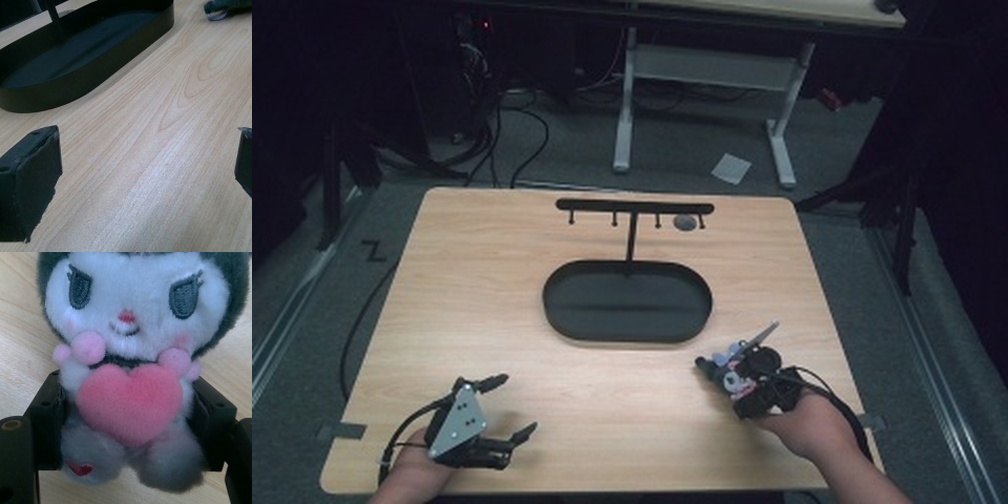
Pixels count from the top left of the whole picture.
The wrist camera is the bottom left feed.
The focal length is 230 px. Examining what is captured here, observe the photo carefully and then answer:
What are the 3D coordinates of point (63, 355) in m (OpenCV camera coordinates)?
(-0.020, -0.007, 0.073)

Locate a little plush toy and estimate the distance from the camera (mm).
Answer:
(128,357), 66 mm

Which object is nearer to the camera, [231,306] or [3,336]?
[231,306]

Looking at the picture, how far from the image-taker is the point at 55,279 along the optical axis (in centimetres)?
6.1

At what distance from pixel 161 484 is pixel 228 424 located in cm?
2.9

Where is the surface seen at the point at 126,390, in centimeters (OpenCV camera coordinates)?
(0.0, 0.4, 6.2)

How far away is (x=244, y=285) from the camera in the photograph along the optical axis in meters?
0.066

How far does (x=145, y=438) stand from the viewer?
0.064 metres

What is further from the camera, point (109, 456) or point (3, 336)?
point (3, 336)

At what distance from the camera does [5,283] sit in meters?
0.107

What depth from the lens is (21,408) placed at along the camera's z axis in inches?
4.60

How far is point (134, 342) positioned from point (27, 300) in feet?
0.244

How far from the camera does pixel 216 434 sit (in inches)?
3.02

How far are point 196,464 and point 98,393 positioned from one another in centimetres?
3.8

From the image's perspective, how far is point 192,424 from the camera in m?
0.086

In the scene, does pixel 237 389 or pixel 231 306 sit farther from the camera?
pixel 237 389

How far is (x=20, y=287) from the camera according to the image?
0.108m

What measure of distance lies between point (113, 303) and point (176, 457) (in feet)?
0.155
